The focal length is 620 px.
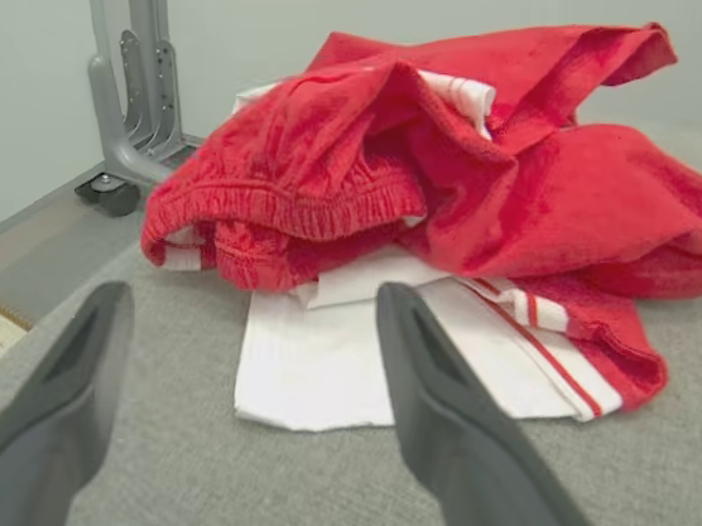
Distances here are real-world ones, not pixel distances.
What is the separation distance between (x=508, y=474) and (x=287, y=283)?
181 millimetres

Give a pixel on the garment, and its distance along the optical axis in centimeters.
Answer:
(438, 173), 25.2 centimeters

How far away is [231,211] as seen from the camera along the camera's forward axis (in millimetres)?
236

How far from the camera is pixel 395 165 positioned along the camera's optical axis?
24.7cm

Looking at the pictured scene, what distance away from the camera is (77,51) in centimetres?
82.9

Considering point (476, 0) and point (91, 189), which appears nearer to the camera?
point (476, 0)

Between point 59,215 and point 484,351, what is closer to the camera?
point 484,351

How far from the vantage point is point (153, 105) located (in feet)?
3.296

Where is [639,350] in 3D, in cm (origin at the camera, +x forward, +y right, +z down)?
(24.1, 10.2, 3.1)

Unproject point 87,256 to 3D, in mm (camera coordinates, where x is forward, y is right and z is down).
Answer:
(879, -394, -10)

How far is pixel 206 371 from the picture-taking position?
0.245 meters

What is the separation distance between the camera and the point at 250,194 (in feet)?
0.762

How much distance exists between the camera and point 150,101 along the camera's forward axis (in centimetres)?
99.5

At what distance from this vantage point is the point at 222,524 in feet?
0.656

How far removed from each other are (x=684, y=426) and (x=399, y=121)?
0.148m

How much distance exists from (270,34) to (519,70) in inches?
27.29

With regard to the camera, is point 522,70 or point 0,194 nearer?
point 522,70
